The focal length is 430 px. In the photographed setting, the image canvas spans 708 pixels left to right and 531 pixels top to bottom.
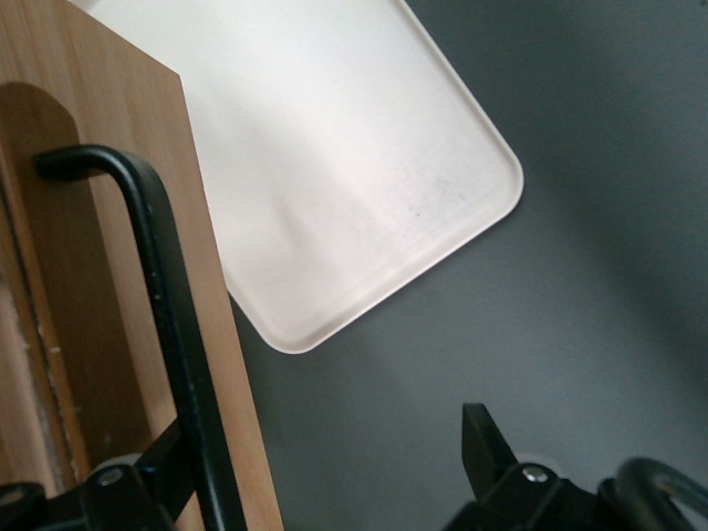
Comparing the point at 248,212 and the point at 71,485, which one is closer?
the point at 71,485

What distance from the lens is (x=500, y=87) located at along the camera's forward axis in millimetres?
347

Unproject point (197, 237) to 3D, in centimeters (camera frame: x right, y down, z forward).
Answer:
(-7.7, -1.4, 20.4)

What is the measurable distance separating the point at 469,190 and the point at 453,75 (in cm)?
9.5

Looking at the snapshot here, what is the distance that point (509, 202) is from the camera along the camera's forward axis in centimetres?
35.7

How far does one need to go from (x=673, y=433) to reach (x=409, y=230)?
0.935 ft

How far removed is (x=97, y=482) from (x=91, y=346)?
4.5 centimetres

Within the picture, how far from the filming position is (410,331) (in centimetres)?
38.3

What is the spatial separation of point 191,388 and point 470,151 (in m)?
0.307

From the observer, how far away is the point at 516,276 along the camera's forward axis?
364 millimetres

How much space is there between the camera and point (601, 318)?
0.359m

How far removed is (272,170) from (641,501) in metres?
0.349

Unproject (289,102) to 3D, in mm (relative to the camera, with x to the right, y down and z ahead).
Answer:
(-61, -143, 370)

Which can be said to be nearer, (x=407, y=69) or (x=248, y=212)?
(x=407, y=69)

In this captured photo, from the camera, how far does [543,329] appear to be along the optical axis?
367mm

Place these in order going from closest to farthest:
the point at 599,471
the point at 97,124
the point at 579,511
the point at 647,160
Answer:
the point at 579,511
the point at 97,124
the point at 647,160
the point at 599,471

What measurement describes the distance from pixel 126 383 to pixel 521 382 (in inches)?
12.95

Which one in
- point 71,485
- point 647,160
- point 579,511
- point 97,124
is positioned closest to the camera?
point 579,511

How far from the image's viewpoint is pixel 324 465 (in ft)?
1.349

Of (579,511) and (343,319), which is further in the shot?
(343,319)

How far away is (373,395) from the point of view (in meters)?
0.395

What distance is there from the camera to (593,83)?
33.7cm

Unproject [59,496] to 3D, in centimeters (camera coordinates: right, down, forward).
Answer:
(-7.3, 5.6, 10.2)
